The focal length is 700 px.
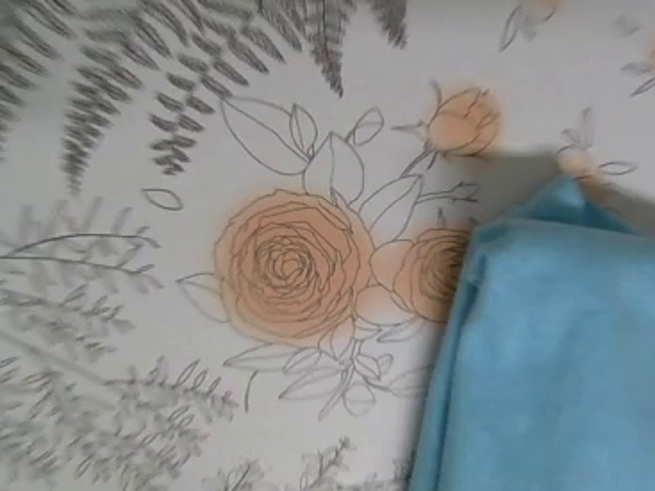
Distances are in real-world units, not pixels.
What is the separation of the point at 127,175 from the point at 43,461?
0.078 m

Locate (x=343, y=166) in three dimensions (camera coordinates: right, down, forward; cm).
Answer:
(0.4, -2.0, 17.9)

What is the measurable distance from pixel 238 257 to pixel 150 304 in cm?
2.5

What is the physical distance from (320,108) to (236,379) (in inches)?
2.90

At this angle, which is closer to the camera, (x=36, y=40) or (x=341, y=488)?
(x=36, y=40)

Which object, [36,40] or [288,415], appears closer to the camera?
[36,40]

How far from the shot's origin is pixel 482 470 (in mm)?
186

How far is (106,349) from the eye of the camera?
181mm

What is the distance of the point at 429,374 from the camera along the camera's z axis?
0.192 metres

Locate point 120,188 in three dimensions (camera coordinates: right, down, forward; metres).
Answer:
(-0.049, -0.013, 0.174)

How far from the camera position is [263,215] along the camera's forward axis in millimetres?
179

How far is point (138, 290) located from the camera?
0.588 feet

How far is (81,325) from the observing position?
0.179 metres

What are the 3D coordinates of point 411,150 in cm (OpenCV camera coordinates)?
(2.2, -2.4, 18.0)

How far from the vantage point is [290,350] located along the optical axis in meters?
0.186

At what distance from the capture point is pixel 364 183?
0.180m

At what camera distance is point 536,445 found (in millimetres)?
185

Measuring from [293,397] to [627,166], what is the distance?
11.2 cm

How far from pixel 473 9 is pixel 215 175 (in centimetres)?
7.6

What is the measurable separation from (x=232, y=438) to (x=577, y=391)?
9.5cm
